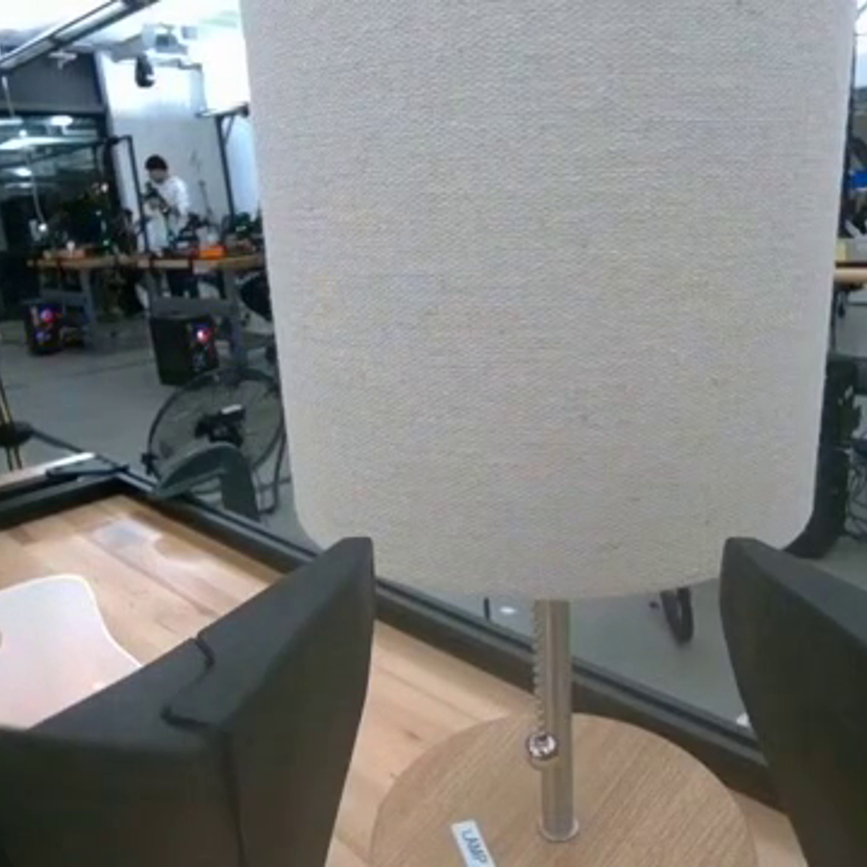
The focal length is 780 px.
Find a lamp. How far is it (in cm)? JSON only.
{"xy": [552, 278], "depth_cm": 17.8}
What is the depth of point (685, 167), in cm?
17.1
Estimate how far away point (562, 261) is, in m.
0.176
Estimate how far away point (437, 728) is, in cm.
41.3
